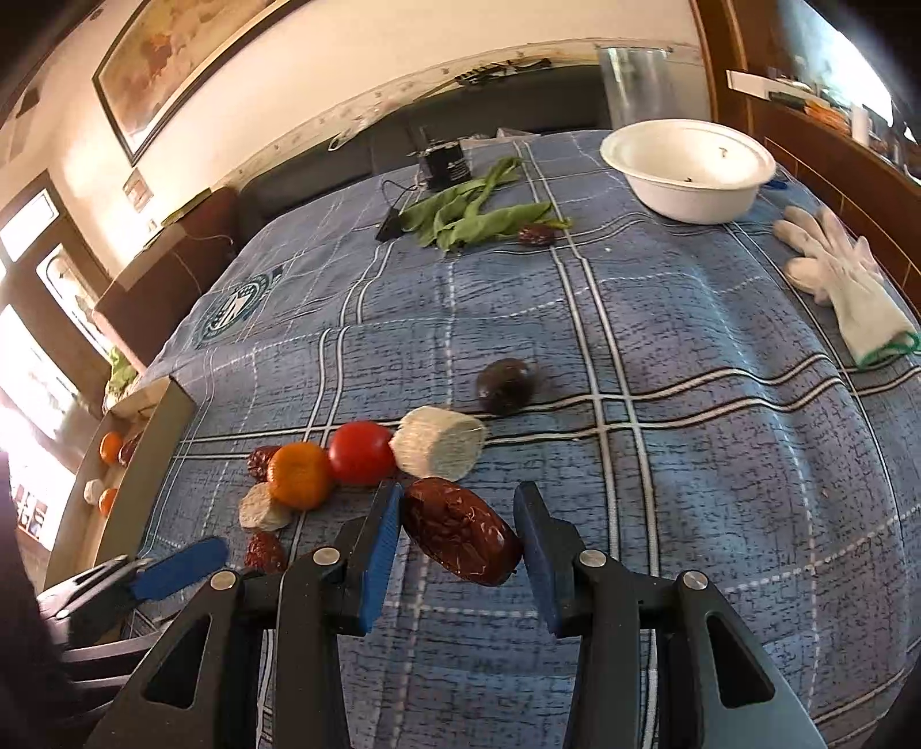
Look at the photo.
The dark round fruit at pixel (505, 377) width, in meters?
around 0.028 meters

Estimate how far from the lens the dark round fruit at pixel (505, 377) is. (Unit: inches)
around 5.9 inches

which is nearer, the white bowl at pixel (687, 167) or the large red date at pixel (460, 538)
the large red date

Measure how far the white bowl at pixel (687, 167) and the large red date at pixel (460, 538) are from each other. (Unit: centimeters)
around 34.6 centimeters

